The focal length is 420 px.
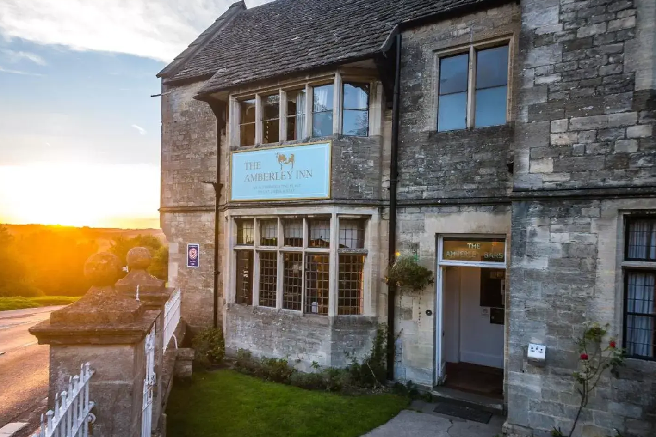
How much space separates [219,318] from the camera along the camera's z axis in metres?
11.2

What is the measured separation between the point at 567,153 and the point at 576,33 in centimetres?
174

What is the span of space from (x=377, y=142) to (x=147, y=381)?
21.7 ft

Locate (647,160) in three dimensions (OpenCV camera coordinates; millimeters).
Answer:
(4206, -752, 5987)

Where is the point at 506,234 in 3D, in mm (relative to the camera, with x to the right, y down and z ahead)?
(3224, 307, 7938)

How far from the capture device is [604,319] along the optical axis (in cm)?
607

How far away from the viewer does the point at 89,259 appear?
3.35 m

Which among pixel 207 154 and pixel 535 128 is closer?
pixel 535 128

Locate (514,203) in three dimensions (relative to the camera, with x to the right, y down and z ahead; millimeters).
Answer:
(2840, -209, 6736)

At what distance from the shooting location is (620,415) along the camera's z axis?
19.2ft

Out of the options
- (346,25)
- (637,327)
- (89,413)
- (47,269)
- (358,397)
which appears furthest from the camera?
(47,269)

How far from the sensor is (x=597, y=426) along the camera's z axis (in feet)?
19.5

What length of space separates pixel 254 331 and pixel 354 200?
3.85 metres

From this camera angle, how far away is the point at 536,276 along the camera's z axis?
6.51m

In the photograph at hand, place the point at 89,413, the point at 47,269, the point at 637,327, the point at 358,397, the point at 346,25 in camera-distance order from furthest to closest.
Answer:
the point at 47,269, the point at 346,25, the point at 358,397, the point at 637,327, the point at 89,413

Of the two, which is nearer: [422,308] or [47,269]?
[422,308]

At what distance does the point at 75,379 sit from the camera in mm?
2747

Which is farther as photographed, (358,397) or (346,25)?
(346,25)

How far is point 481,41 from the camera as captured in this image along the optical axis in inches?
333

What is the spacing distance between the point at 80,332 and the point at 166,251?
2903 cm

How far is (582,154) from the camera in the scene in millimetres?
6363

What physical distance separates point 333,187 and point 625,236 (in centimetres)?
492

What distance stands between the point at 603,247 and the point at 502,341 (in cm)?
444
